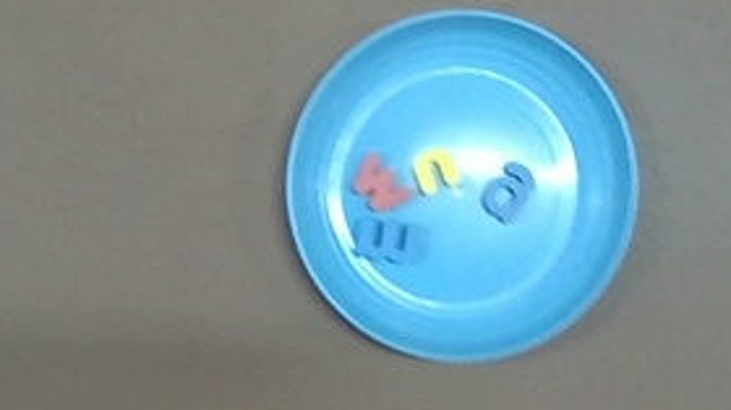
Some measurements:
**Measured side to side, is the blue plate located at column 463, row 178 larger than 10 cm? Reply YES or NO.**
YES

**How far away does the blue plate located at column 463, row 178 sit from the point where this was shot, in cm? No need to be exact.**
about 59 cm

